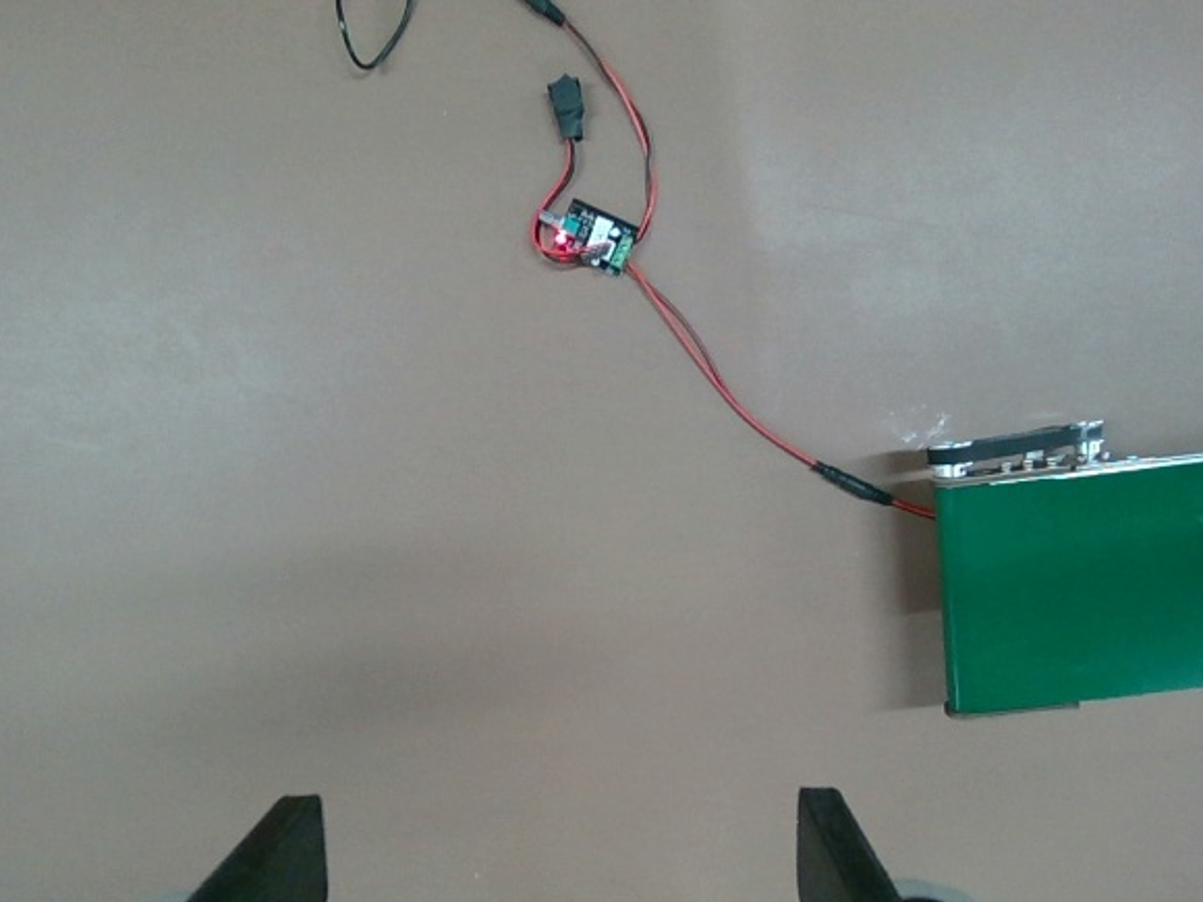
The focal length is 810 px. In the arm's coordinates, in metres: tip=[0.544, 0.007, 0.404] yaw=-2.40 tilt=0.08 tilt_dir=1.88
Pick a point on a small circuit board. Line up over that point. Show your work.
Small circuit board: pixel (594, 233)
Spot straight below the gripper: (621, 502)
Gap right in the image ~ -0.014 m
Gap up in the image ~ 0.181 m
Image right, in the arm's axes = (cos(yaw), sin(yaw)) = (cos(-2.40), sin(-2.40)) = (-0.737, -0.675)
Image up, in the arm's axes = (-sin(yaw), cos(yaw)) = (0.675, -0.737)
Move = gap right * image right + gap up * image up = -0.014 * (-0.737, -0.675) + 0.181 * (0.675, -0.737) = (0.132, -0.124) m
New position = tip + move = (0.544, 0.007) + (0.132, -0.124) = (0.676, -0.117) m
Length of the move = sqrt(0.132**2 + (-0.124)**2) = 0.181 m
Lined up before the move (within 0.02 m)? 0.181 >= 0.02, so no
